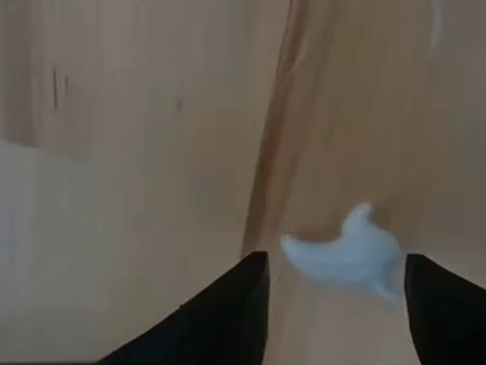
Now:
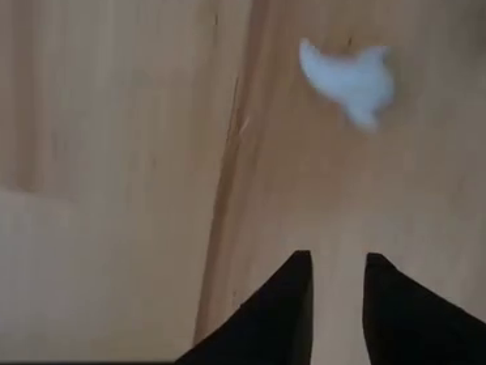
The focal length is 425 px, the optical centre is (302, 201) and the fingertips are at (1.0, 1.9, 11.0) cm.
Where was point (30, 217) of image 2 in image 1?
[29, 174]
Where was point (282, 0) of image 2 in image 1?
out of view
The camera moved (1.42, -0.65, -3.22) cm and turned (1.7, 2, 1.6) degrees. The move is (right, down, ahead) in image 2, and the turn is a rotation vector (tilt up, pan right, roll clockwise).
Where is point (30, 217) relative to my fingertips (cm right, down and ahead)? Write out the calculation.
In image 1: (29, 174)
Lens distortion: small
Corrected for the turn = (29, 174) rotated by (-1.7, -2, -1.6) degrees = (7, 194)
Shift in x = 7 − 30 = -23 px
Pixels from centre = 7 − 302 = -295 px
Depth = (focal length × move right − pixels from centre × move ahead) / shift = (425 × 1.42 − (-295) × (-3.22)) / (-23) = (603.5 − 949.9) / (-23) = -346.4 / (-23) = 15.1 cm
Right of the camera = (x − centre x) × depth / focal length = (30 − 302) × 15.1 / 425 = -9.7 cm
Down from the camera = (y − centre y) × depth / focal length = (217 − 201) × 15.1 / 425 = 0.6 cm
From the fingertips = (right, down, depth) − fingertips = (-9.7, 0.6, 15.1) − (1.0, 1.9, 11.0) = (-10.7, -1.3, 4.1) cm
Between the fingers? no
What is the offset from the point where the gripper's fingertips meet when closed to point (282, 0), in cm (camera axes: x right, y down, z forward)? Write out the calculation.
In image 1: out of view, so can't triangulate
Depth by eye ≈ 12.8 cm
Right of the camera = (x − centre x) × depth / focal length = (282 − 302) × 12.8 / 425 = -0.6 cm
Down from the camera = (y − centre y) × depth / focal length = (0 − 201) × 12.8 / 425 = -6.1 cm
From the fingertips = (right, down, depth) − fingertips = (-0.6, -6.1, 12.8) − (1.0, 1.9, 11.0) = (-1.6, -8.0, 1.8) cm
Between the fingers? no
